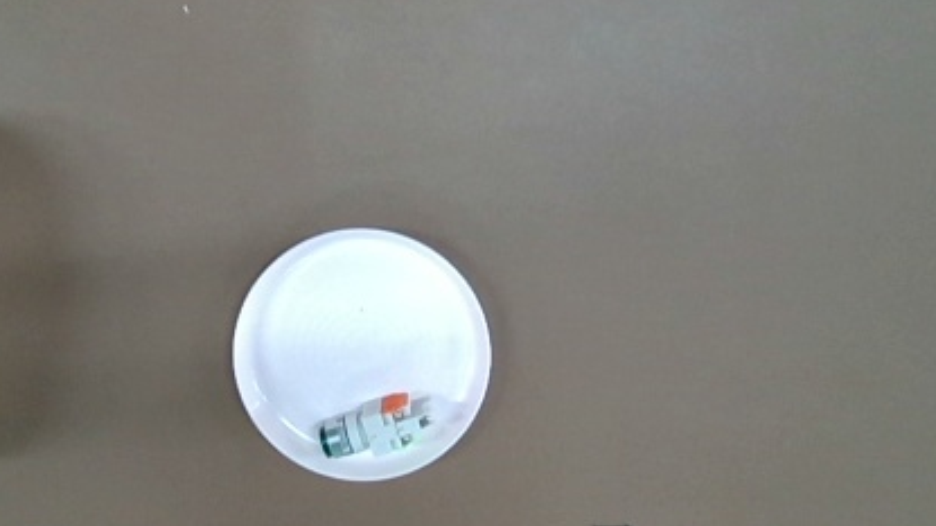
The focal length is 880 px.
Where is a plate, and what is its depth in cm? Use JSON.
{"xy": [357, 317], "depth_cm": 63.7}
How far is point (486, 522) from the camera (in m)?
0.652
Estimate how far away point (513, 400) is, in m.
0.642
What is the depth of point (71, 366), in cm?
65.3
